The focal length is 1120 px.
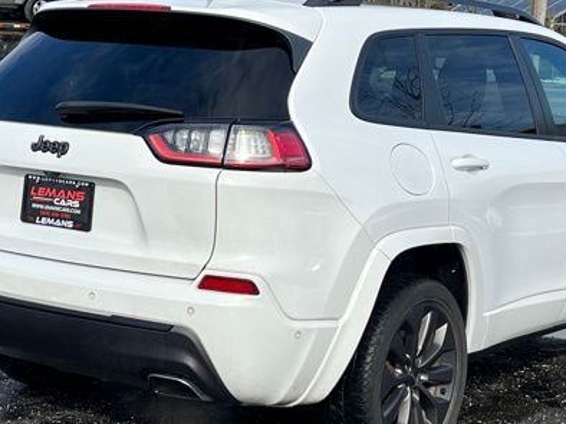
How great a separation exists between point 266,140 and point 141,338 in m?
0.77

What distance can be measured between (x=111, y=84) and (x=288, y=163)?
77cm

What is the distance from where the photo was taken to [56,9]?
4373 millimetres

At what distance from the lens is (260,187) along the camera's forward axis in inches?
141

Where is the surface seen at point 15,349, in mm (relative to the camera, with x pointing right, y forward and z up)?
(-947, 3974, -488)

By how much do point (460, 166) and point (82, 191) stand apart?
1445 millimetres

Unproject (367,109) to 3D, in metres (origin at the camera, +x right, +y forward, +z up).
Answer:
(0.30, 4.03, 0.37)

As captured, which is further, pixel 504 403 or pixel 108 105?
pixel 504 403

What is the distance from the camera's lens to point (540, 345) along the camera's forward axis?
6416mm

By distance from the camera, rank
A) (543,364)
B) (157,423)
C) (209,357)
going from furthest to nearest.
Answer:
1. (543,364)
2. (157,423)
3. (209,357)

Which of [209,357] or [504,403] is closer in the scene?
[209,357]

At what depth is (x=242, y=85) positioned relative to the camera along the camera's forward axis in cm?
379

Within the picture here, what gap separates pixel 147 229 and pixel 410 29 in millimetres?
1430

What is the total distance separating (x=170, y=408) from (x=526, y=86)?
214cm

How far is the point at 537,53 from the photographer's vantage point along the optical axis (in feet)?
17.1

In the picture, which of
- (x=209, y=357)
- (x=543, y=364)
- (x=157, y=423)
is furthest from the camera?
(x=543, y=364)

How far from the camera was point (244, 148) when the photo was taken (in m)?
3.62

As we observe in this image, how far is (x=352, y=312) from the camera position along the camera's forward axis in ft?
12.5

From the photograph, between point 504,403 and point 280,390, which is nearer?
point 280,390

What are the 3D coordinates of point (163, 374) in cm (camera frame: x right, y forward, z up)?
(-39, 369, -53)

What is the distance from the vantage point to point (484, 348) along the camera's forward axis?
4.64 m

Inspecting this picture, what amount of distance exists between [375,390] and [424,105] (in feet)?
3.70

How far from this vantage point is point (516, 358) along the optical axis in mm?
6081
